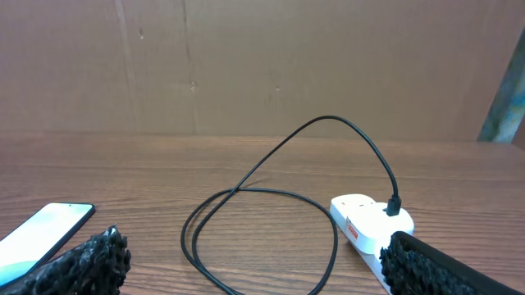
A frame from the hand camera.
how do i move the hand so it points straight at the phone @ (31, 244), left/right and up/down
Tell me briefly. The move is 10.9 inches to the left and 6.7 inches down.
How far forward of the tool tip is the phone @ (31, 244), along the tool axis? Tell me briefly. 6.6 inches along the approach axis.
